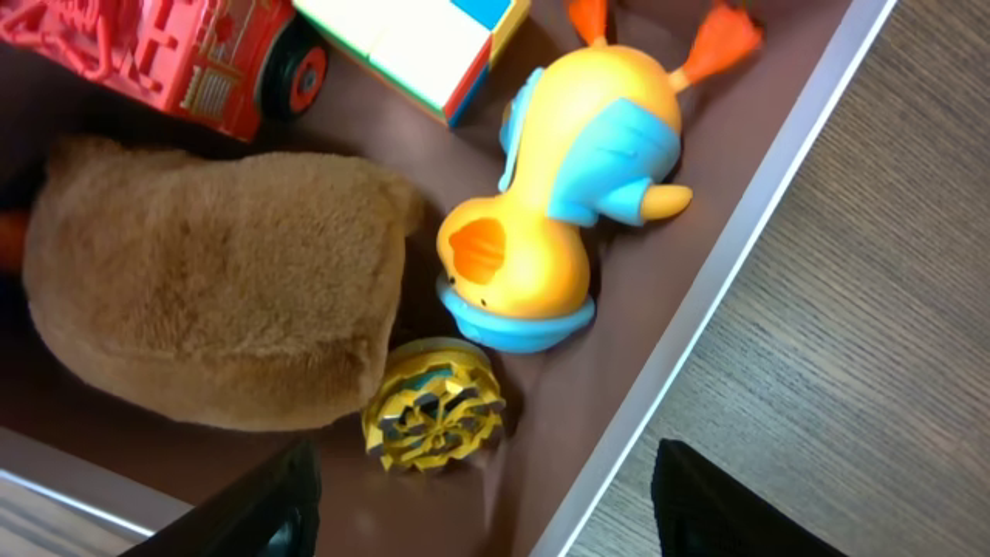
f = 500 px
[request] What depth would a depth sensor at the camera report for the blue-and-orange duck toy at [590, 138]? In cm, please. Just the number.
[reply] 14.6
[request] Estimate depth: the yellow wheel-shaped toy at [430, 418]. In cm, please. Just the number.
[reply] 17.8
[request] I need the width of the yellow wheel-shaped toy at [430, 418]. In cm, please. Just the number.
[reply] 4.9
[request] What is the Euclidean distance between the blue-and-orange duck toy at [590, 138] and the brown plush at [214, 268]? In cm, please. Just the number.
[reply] 10.7
